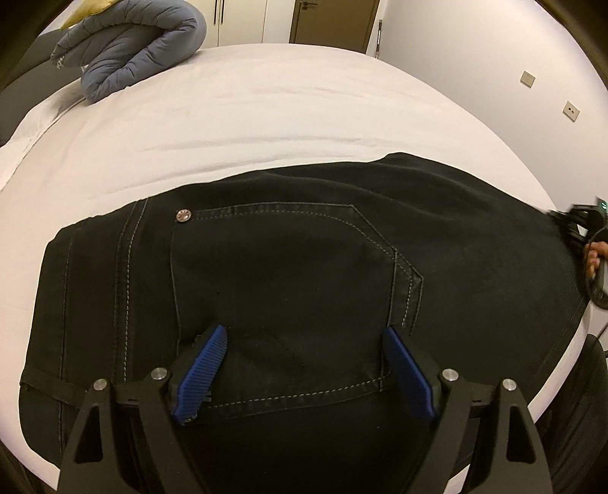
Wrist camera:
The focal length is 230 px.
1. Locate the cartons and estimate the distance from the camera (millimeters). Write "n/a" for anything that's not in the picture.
n/a
